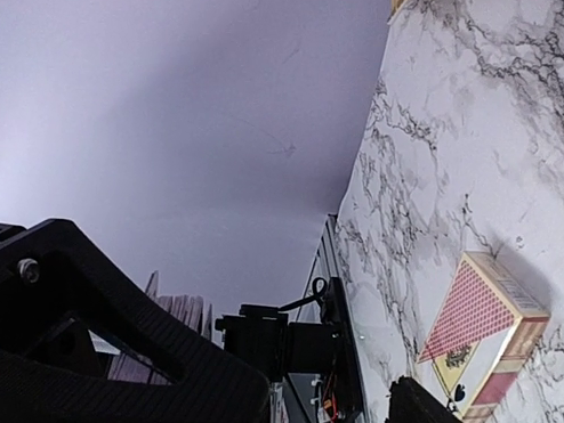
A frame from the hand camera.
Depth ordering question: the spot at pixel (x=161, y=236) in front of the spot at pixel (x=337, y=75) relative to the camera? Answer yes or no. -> no
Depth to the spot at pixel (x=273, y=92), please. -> approx. 49.5 cm
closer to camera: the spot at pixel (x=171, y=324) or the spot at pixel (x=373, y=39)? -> the spot at pixel (x=171, y=324)
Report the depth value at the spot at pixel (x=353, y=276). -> approx. 45.8 cm
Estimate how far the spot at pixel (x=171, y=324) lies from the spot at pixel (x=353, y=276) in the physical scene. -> approx. 39.9 cm
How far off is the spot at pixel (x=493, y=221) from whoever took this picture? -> approx. 21.4 cm
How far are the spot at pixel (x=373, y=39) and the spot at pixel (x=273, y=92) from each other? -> approx. 14.8 cm
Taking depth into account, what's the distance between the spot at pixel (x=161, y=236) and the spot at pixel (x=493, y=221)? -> approx. 52.0 cm
